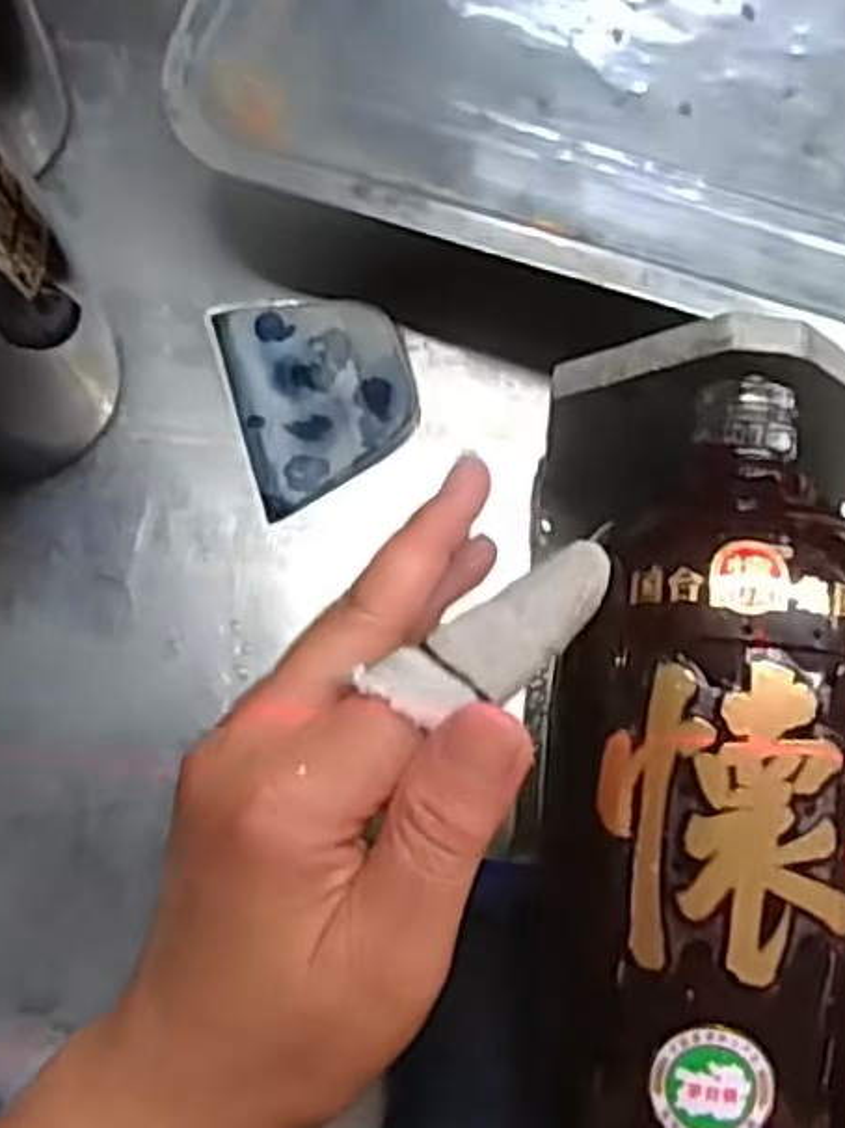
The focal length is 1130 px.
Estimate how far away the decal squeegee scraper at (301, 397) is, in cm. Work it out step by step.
Endpoints: (235, 306), (294, 514)
Physical span ≈ 7.6 cm
Apparent span = √((294 - 235)² + (514 - 306)²) = 216 px
Depth = focal length · physical span / apparent span = 1130 · 7.6 / 216 = 39.8 cm
